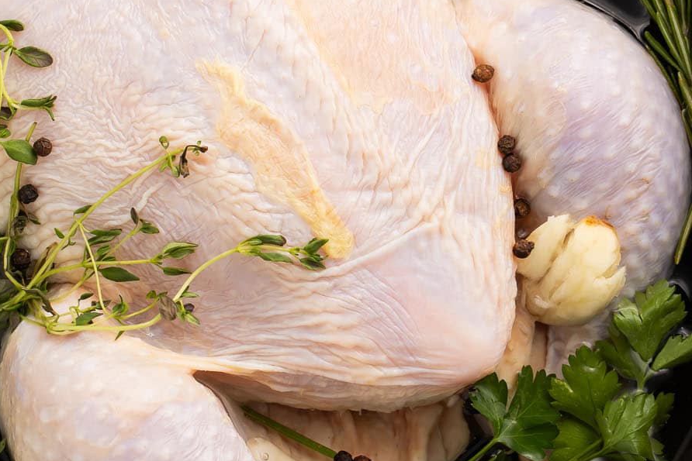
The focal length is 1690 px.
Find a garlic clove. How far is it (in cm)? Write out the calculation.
Pixel: (571, 270)
Endpoints: (544, 324), (597, 218)
Size in the image = √((597 − 544)² + (324 − 218)²) = 119 px
Real size ≈ 2.9 cm
Depth = focal length × real size ÷ size in the image = 1690 × 2.9 ÷ 119 = 41.2 cm
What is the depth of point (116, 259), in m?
0.41
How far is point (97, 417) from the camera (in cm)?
39.6
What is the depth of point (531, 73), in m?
0.42
